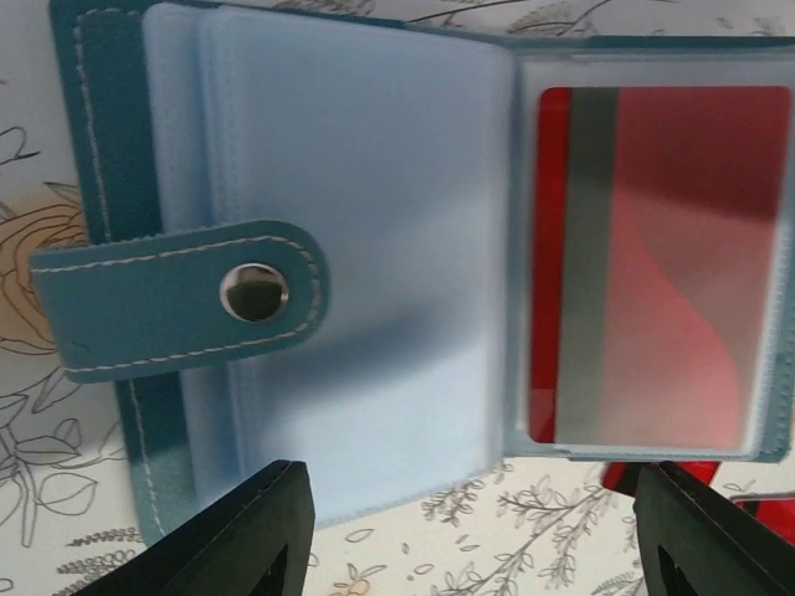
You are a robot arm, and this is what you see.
**If each half of the frame held a separate inventory, which half's inventory, left or right, would be missing the red card @ (671, 248)?**
left

**To move the holder @ (111, 149) closer to the middle of the picture, which way would it have to go, right or left?**
right

**If you cut the photo in half but wanted to keep the part of the holder @ (111, 149), which half would you throw away, left or right?**
right

